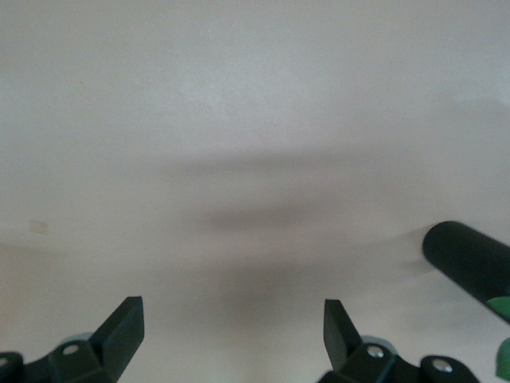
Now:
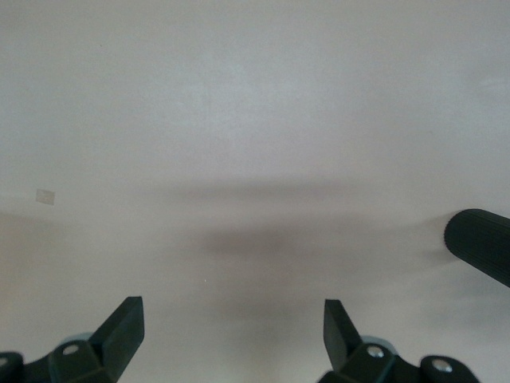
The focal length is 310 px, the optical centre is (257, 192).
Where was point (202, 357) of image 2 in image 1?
[197, 367]
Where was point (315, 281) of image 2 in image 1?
[300, 294]
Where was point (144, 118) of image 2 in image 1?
[128, 149]
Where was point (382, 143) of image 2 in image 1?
[360, 162]
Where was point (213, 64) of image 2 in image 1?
[192, 94]
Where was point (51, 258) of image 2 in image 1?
[49, 283]
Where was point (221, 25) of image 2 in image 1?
[198, 57]
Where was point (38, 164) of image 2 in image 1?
[30, 197]
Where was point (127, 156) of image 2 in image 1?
[115, 186]
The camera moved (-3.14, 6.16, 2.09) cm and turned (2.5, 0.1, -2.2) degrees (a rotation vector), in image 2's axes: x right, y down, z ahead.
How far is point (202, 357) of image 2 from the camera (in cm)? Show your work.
Same point in image 1: (197, 367)
Lens distortion: small
With the camera's turn undone = (197, 367) rotated by (-2.5, -0.1, 2.2) degrees = (188, 383)
Parallax in y = 383 - 357 = 26 px
Pixels from centre = 383 - 192 = 191 px
Depth = (focal length * move down - pixels from centre * move ahead) / parallax = (310 * 6.16 - 191 * 2.09) / 26 = (1909.6 - 399.19) / 26 = 1510.41 / 26 = 58.1 cm
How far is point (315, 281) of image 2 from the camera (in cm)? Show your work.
Same point in image 1: (300, 294)
Lens distortion: small
With the camera's turn undone = (300, 294) rotated by (-2.5, -0.1, 2.2) degrees = (296, 311)
Parallax in y = 311 - 281 = 30 px
Pixels from centre = 311 - 192 = 119 px
Depth = (focal length * move down - pixels from centre * move ahead) / parallax = (310 * 6.16 - 119 * 2.09) / 30 = (1909.6 - 248.71) / 30 = 1660.89 / 30 = 55.4 cm
